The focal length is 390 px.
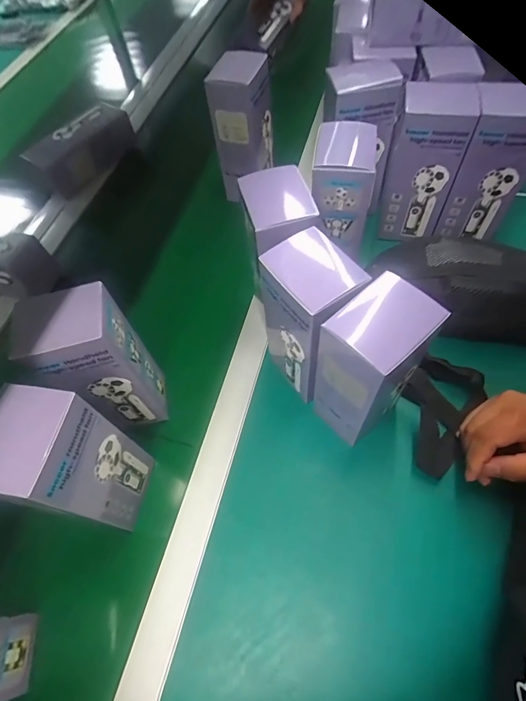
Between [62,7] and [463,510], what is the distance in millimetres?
1633

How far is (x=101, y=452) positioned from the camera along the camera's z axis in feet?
1.138

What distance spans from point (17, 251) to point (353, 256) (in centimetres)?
45.8

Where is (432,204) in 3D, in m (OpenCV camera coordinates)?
(0.232, -0.200, 0.531)

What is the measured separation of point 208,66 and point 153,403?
1089 millimetres

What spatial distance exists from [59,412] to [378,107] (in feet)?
1.615

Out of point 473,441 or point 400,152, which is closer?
point 473,441

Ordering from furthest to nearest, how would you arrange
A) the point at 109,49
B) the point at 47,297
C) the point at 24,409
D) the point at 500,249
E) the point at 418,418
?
the point at 109,49
the point at 500,249
the point at 418,418
the point at 47,297
the point at 24,409

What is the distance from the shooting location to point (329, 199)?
1.394 ft

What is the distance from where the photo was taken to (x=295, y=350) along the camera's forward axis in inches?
15.56

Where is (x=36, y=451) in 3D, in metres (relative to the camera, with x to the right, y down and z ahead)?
(-0.165, 0.074, 0.283)

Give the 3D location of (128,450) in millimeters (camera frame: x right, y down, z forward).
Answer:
(-137, 102, 394)

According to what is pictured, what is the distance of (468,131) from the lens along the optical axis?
44.0 cm

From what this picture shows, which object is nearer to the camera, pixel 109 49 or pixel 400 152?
pixel 400 152

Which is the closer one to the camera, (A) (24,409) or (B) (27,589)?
(A) (24,409)

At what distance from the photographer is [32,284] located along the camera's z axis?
0.566 m

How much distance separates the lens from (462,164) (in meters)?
0.472

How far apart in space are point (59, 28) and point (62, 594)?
1.495 metres

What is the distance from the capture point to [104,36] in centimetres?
133.2

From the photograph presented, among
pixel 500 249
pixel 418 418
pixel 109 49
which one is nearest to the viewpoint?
pixel 418 418

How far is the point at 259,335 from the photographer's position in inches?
19.93

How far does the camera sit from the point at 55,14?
3.815ft

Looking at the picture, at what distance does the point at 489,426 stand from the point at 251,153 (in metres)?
0.489
